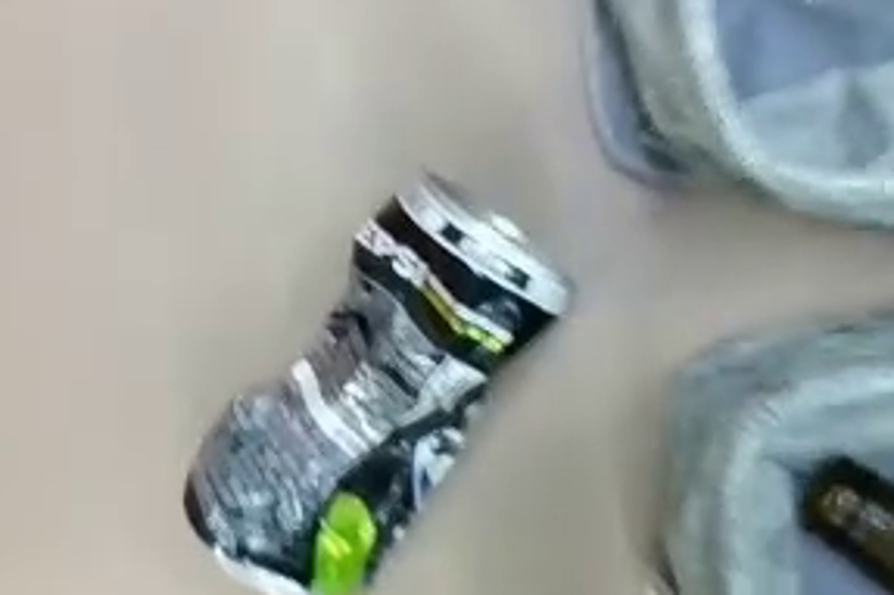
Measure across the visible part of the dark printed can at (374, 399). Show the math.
Real size ≈ 5.3 cm
Opposite edges: (308, 352), (455, 457)
Size in the image = √((455 - 308)² + (457 - 352)²) = 181 px
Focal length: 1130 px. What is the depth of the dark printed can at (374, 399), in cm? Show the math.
Distance = focal length · real size / size in the image = 1130 · 5.3 / 181 = 33.1 cm
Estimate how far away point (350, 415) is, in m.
0.315
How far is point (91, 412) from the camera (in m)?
0.368
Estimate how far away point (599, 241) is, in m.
0.331
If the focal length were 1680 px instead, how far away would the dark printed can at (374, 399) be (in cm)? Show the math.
Distance = focal length · real size / size in the image = 1680 · 5.3 / 181 = 49.2 cm
